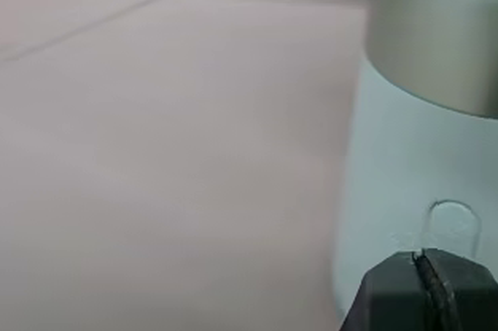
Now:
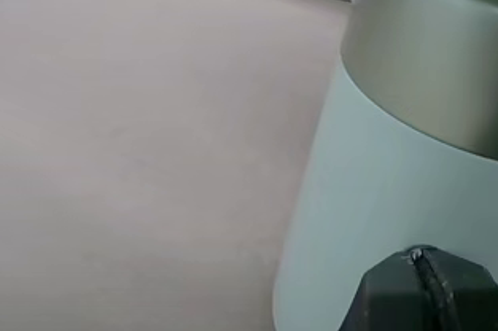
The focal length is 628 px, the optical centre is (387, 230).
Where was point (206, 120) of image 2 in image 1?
[292, 140]
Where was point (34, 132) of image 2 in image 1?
[137, 172]
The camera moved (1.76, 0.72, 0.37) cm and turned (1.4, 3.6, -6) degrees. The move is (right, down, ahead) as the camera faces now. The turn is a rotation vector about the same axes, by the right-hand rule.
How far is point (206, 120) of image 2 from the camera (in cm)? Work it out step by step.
Same point in image 1: (292, 140)
Lens distortion: small
Corrected for the turn = (292, 140) rotated by (-1.4, -3.6, 6) degrees = (261, 143)
Shift in x = 261 - 206 = 55 px
Pixels from centre = 261 - 387 = -126 px
Depth = (focal length * move right - pixels from centre * move ahead) / shift = (628 * 1.76 - (-126) * 0.37) / 55 = (1105.28 - (-46.62)) / 55 = 1151.9 / 55 = 20.9 cm
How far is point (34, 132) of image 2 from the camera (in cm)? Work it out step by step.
Same point in image 1: (137, 172)
Lens distortion: small
Corrected for the turn = (137, 172) rotated by (-1.4, -3.6, 6) degrees = (98, 158)
Shift in x = 98 - 34 = 64 px
Pixels from centre = 98 - 387 = -289 px
Depth = (focal length * move right - pixels from centre * move ahead) / shift = (628 * 1.76 - (-289) * 0.37) / 64 = (1105.28 - (-106.93)) / 64 = 1212.21 / 64 = 18.9 cm
